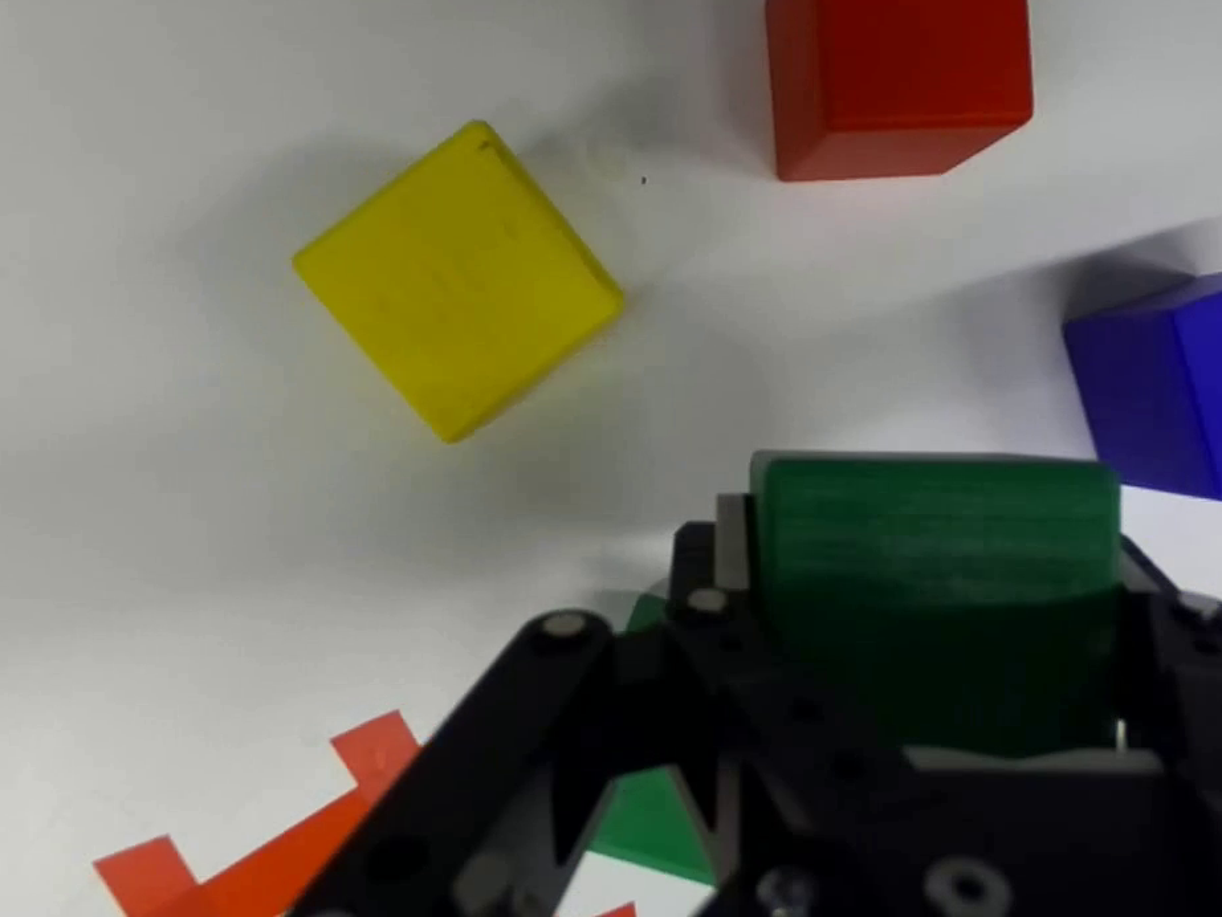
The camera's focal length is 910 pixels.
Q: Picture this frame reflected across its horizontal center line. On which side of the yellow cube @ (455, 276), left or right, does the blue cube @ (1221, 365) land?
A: right
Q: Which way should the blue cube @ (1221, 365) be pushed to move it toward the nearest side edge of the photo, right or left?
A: right
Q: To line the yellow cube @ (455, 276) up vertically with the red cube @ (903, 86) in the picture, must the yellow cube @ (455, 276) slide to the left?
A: no
